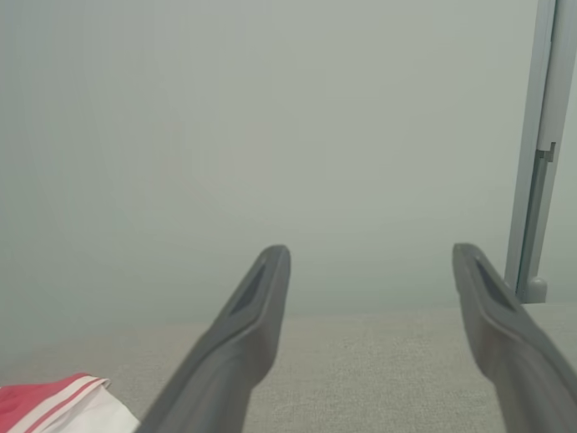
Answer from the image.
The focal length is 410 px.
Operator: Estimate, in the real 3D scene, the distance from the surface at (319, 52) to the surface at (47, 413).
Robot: Just about 523 mm.
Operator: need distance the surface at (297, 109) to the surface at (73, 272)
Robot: Just about 451 mm.
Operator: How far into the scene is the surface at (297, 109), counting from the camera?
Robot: I'd say 638 mm.
